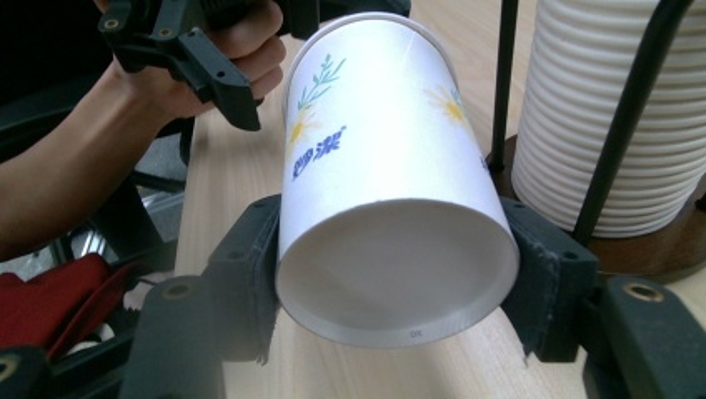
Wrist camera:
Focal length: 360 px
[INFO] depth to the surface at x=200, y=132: 317 millimetres
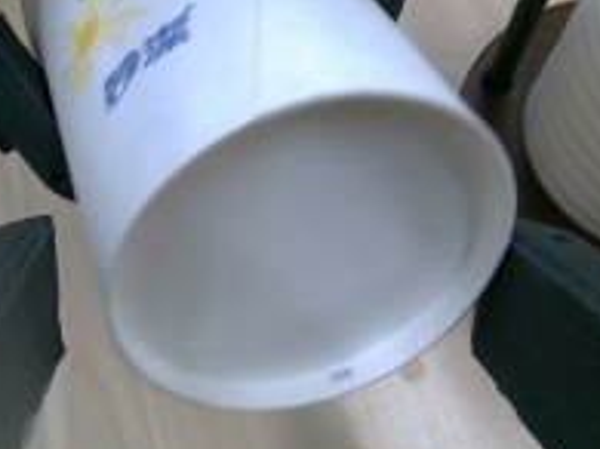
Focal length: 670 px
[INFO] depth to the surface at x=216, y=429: 159 millimetres
